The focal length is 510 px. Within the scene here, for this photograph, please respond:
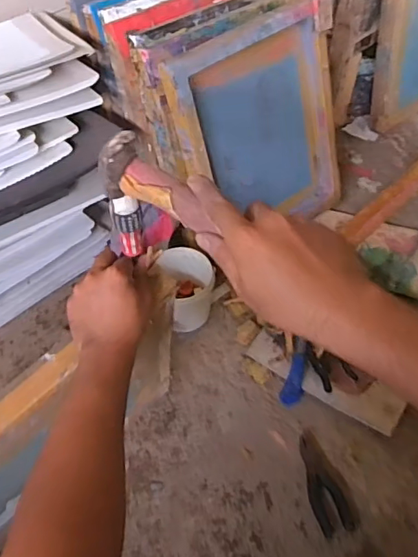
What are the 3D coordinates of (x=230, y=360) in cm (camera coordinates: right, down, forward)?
(3.6, 14.9, 96.4)

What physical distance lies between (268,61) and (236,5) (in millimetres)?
124

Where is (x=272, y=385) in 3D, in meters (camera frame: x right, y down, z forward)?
(0.107, 0.184, 0.924)

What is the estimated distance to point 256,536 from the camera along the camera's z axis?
780 mm

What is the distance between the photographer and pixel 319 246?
15.28 inches

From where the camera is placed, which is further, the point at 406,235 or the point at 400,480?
the point at 406,235

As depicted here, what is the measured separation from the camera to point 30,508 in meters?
0.387

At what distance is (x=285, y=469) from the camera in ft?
2.756

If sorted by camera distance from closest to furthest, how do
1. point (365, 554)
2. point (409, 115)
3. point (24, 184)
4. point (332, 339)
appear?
point (332, 339), point (365, 554), point (24, 184), point (409, 115)

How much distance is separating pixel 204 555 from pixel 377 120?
1.050 meters

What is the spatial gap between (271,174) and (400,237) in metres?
0.300

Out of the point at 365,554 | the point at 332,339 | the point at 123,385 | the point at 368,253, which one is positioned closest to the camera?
the point at 332,339

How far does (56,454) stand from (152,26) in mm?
742

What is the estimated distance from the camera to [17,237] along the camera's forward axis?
0.897 metres

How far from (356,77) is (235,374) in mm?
798

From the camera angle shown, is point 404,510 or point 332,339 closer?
point 332,339

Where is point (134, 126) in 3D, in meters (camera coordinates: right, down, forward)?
(-0.152, -0.310, 1.007)

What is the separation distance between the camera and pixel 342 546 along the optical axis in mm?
770

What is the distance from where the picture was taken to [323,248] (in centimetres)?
38.8

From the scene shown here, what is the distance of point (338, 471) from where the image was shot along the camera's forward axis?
2.729ft

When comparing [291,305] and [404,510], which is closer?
[291,305]

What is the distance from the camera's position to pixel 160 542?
77.0 cm

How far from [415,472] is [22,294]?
29.18 inches
